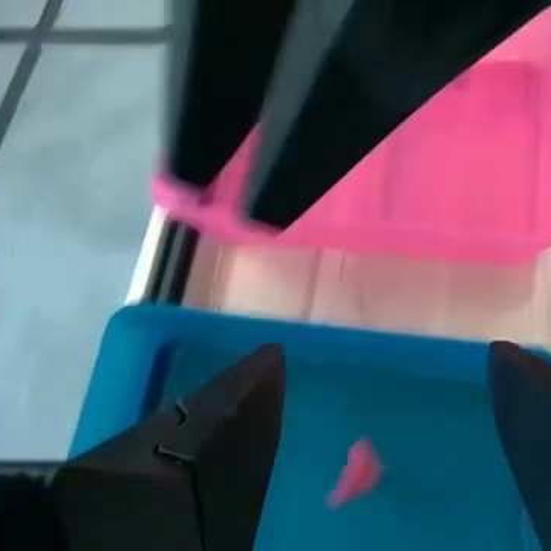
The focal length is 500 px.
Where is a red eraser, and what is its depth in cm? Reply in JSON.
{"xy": [351, 470], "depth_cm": 29.8}
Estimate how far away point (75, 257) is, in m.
1.41
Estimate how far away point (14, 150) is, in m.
1.59
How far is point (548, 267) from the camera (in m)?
0.32
